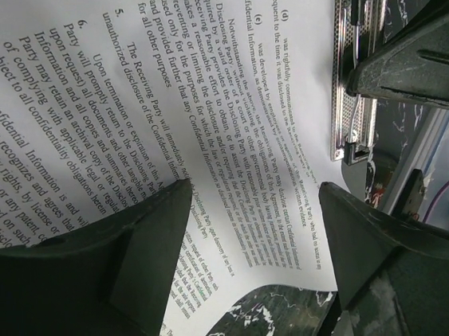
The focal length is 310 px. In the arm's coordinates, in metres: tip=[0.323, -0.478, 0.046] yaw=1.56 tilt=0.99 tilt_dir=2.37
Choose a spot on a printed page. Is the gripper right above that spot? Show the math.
Printed page: at (155, 69)
Going straight down, the gripper lands at: (218, 176)
Error right in the picture ≈ -0.034 m
Error up in the picture ≈ 0.055 m
Picture right, in the arm's axes = (cos(yaw), sin(yaw)) = (cos(1.56), sin(1.56)) = (0.011, 1.000)
Picture up, in the arm's axes = (-sin(yaw), cos(yaw)) = (-1.000, 0.011)
Move = error right · picture right + error up · picture up = -0.034 · (0.011, 1.000) + 0.055 · (-1.000, 0.011) = (-0.055, -0.033) m
Goal = tip + move = (0.323, -0.478) + (-0.055, -0.033) = (0.268, -0.511) m
Distance to move = √((-0.055)² + (-0.033)²) = 0.064 m
Lined up (within 0.02 m)? 0.064 ≥ 0.02, so no
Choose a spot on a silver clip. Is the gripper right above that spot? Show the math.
Silver clip: at (360, 3)
Going straight down, the gripper lands at: (218, 176)
Error right in the picture ≈ 0.045 m
Error up in the picture ≈ 0.087 m
Picture right, in the arm's axes = (cos(yaw), sin(yaw)) = (cos(1.56), sin(1.56)) = (0.011, 1.000)
Picture up, in the arm's axes = (-sin(yaw), cos(yaw)) = (-1.000, 0.011)
Move = error right · picture right + error up · picture up = 0.045 · (0.011, 1.000) + 0.087 · (-1.000, 0.011) = (-0.087, 0.046) m
Goal = tip + move = (0.323, -0.478) + (-0.087, 0.046) = (0.236, -0.432) m
Distance to move = √((-0.087)² + 0.046²) = 0.098 m
Lined up (within 0.02 m)? 0.098 ≥ 0.02, so no
